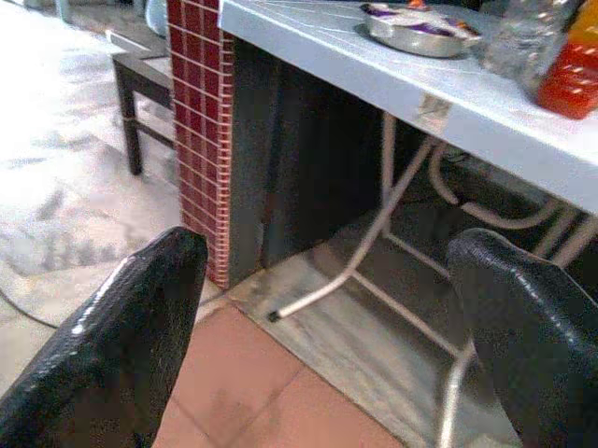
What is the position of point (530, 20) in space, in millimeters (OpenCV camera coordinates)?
(249, -214, 405)

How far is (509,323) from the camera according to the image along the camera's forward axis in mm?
73

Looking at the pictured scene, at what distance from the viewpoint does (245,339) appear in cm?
90.1

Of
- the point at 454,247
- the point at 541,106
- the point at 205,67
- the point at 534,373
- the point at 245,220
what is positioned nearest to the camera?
the point at 534,373

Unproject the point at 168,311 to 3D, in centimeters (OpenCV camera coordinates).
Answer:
(-2.6, 1.8, 7.5)

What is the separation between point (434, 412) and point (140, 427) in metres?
0.931

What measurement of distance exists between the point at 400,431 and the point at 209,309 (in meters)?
0.513

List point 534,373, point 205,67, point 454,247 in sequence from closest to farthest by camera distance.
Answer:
point 534,373 → point 454,247 → point 205,67

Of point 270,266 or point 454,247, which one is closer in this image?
point 454,247

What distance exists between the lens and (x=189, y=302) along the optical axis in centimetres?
8.8

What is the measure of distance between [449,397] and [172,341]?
0.863m

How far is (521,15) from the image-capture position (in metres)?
0.413

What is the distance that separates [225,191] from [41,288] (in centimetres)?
52.6

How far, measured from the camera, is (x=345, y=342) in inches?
37.01

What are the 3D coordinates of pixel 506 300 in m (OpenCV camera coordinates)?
(0.041, 0.016, 0.073)

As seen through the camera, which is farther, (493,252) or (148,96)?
(148,96)

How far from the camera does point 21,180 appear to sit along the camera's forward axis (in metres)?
1.183

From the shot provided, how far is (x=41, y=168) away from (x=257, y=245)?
0.814 meters

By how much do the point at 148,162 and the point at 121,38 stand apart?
431 millimetres

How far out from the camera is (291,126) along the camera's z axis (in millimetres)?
796

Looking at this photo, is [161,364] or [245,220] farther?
[245,220]

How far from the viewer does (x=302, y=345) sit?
916mm

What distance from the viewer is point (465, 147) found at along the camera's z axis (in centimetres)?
35.5
